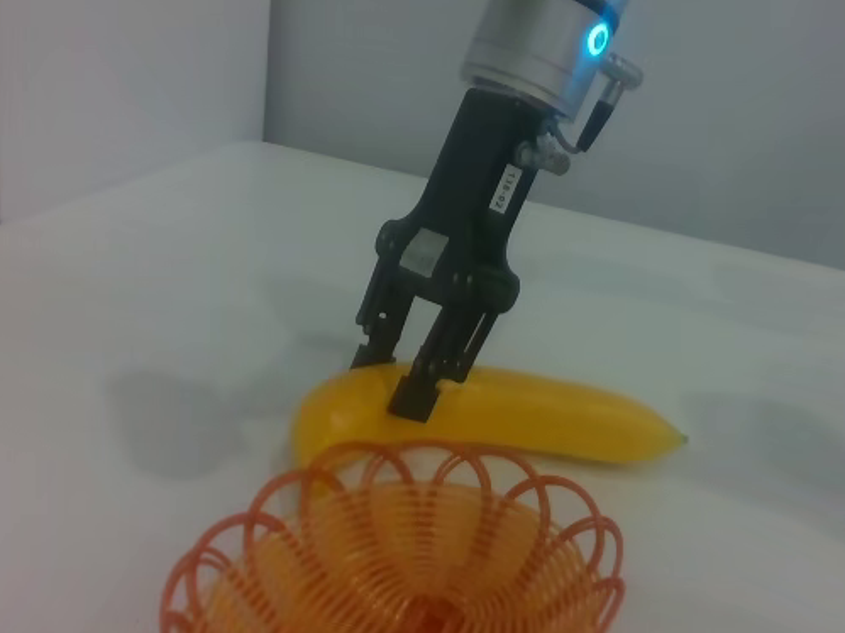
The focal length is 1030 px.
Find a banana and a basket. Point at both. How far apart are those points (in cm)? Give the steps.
Banana: pixel (546, 412), depth: about 51.1 cm
Basket: pixel (393, 613), depth: about 37.8 cm
Difference in the image plane: about 9.8 cm
Depth difference = 51.1 - 37.8 = 13.3 cm
Total distance = sqrt(difference in the image plane^2 + depth difference^2) = sqrt(9.8^2 + 13.3^2) = 16.5 cm
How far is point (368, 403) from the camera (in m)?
0.49
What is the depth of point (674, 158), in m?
0.97
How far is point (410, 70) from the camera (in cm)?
102.3
